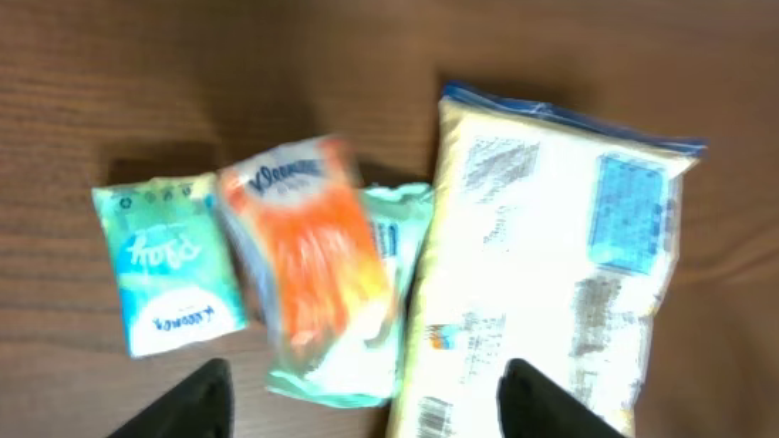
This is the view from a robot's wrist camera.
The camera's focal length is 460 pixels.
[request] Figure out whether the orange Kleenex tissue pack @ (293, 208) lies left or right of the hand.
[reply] left
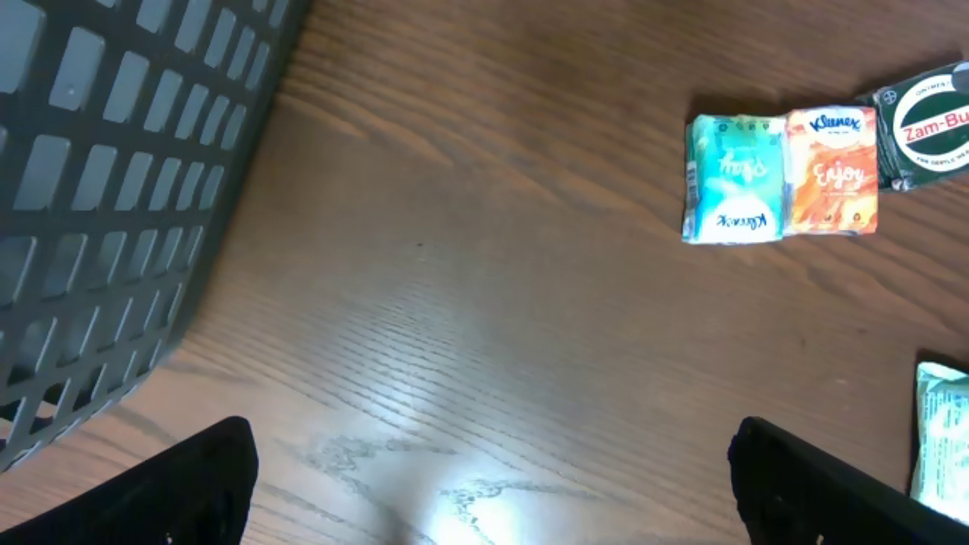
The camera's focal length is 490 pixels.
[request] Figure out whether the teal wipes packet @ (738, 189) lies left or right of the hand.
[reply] right
